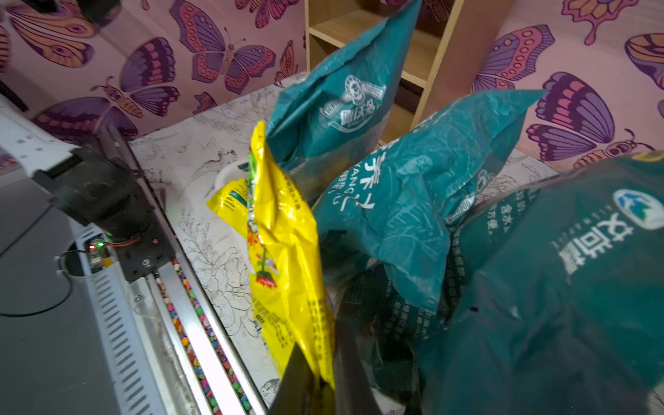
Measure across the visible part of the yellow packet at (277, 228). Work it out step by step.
Actual span: about 7.7 cm
Opposite edges: (258, 122), (298, 345)
Span in the image = sqrt((298 - 258)^2 + (345 - 122)^2) = 227 px
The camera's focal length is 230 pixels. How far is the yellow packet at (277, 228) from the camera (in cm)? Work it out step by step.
Distance = focal length * actual span / span in the image = 230 * 7.7 / 227 = 7.8 cm
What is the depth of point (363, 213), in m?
0.166
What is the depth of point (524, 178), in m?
0.515
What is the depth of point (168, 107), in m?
0.622
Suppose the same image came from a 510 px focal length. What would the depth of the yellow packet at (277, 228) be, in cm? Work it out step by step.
Distance = focal length * actual span / span in the image = 510 * 7.7 / 227 = 17.3 cm
